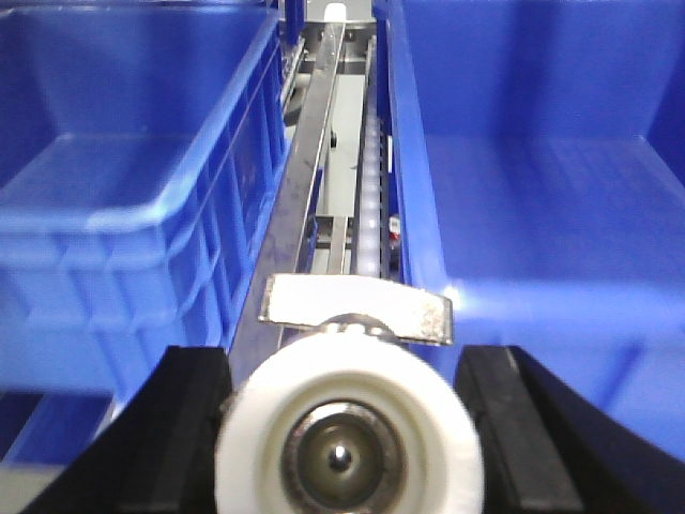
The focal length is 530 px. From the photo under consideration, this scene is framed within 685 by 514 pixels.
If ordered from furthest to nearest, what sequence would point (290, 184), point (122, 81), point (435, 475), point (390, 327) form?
point (122, 81)
point (290, 184)
point (390, 327)
point (435, 475)

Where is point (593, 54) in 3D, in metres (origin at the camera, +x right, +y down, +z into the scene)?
(0.269, -0.199, 0.572)

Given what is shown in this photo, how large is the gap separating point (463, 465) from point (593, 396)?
0.652 ft

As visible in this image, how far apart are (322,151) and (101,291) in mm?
393

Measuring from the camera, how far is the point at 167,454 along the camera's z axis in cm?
7.9

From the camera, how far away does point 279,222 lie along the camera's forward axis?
51.7 cm

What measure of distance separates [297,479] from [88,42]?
2.134ft

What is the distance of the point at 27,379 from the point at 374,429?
1.166 feet

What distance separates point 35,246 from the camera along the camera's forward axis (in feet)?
0.920

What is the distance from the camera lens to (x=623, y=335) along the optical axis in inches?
8.42

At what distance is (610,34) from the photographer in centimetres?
57.6

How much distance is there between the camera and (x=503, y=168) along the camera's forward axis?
608mm

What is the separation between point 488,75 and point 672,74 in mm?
196

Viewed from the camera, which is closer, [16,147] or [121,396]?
[121,396]

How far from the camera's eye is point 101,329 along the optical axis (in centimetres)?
32.7

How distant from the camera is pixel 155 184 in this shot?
589 mm

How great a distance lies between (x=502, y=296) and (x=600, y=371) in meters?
0.069

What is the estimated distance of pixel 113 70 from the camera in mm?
630

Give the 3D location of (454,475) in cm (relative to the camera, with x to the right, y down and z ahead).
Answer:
(1.8, 3.7, 8.4)

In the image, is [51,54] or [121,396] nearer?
[121,396]

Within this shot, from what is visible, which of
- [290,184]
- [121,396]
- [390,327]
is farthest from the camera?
[290,184]

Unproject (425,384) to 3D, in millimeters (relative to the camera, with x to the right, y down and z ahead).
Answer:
(14, 25, 90)

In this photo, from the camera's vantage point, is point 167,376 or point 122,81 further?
point 122,81
